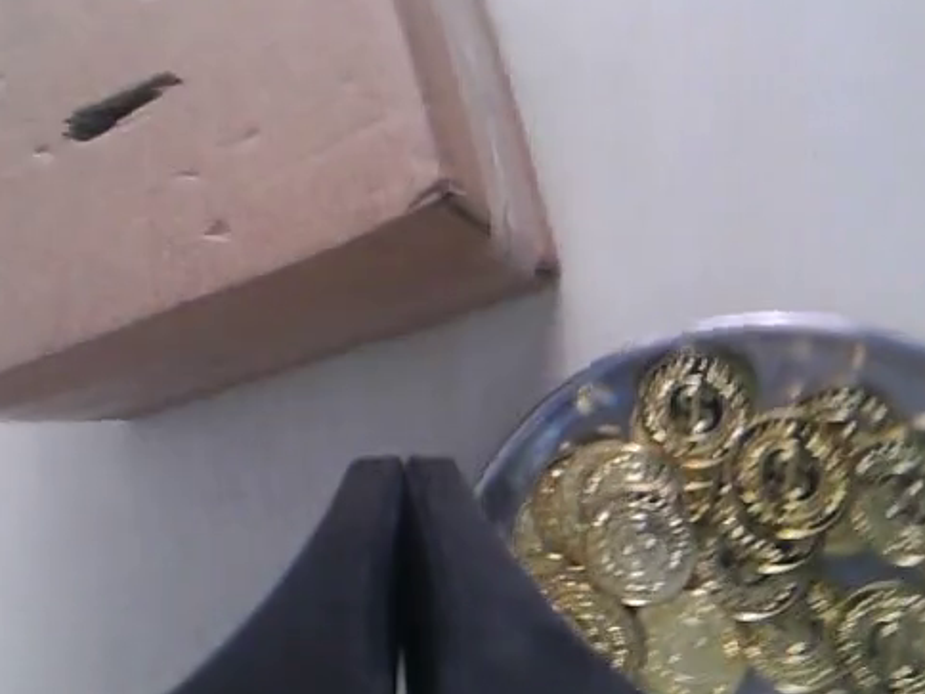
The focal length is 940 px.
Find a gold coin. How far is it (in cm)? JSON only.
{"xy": [694, 672], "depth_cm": 27.7}
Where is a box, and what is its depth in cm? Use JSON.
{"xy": [205, 151], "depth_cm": 25.4}
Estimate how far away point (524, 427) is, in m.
0.300
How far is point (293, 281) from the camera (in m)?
0.249
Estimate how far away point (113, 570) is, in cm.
37.2
